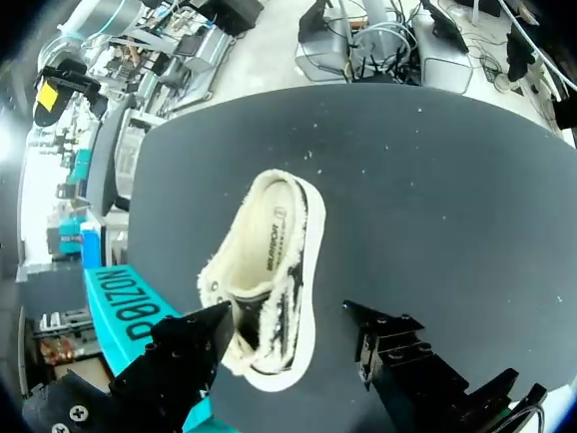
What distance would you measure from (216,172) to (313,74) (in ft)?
2.885

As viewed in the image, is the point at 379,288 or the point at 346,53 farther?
the point at 346,53

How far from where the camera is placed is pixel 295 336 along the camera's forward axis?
0.590ft

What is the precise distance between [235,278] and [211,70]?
6.389ft

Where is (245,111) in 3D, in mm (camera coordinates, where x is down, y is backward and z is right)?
(-164, -294, -66)

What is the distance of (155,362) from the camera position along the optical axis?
0.049m

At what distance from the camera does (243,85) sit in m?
1.322

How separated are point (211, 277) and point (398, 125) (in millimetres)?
241

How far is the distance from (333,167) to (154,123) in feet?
4.167

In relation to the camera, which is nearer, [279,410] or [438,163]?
[438,163]

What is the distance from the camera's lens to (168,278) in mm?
371

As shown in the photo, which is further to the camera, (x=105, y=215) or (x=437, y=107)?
(x=105, y=215)

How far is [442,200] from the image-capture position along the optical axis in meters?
0.167

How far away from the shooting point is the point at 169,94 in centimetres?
179.8

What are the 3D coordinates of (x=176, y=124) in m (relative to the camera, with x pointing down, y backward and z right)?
(-0.215, -0.399, -0.253)

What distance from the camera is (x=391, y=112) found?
193 mm

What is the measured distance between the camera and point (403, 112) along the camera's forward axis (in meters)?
0.187
